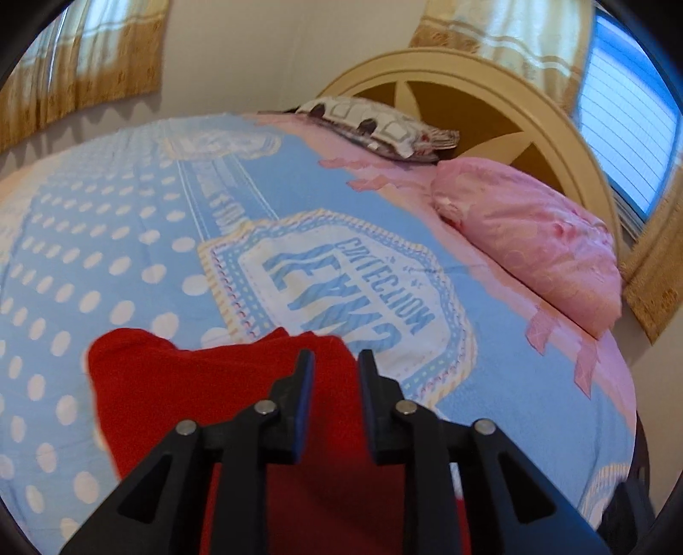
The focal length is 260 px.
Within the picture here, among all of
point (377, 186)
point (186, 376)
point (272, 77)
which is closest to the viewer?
point (186, 376)

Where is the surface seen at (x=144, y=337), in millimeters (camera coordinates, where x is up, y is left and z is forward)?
(-35, 146, 162)

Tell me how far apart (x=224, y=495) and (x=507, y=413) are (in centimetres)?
29.1

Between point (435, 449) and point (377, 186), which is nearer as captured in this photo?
point (435, 449)

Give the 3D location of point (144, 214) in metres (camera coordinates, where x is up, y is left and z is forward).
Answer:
(0.115, 0.282, 0.300)

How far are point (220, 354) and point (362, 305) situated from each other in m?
0.17

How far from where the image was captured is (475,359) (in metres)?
0.27

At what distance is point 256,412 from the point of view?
0.232 feet

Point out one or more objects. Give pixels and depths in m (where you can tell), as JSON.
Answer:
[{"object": "patterned pillow", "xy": [380, 124], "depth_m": 0.718}, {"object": "window", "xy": [631, 128]}, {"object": "printed badge", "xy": [341, 281], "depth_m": 0.309}, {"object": "pink pillow", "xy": [533, 239], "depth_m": 0.394}, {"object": "round cream headboard", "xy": [491, 94], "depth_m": 0.611}]

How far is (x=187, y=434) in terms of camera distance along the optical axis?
2.31 inches

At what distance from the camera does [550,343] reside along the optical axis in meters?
0.31

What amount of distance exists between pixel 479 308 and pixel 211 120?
102.1 cm

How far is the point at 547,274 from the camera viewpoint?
14.94 inches

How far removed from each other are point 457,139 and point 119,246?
107.0 cm

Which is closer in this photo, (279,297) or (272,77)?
(279,297)

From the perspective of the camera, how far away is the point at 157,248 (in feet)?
0.87

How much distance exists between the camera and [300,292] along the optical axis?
0.923ft

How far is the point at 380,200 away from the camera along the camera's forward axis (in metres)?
0.49
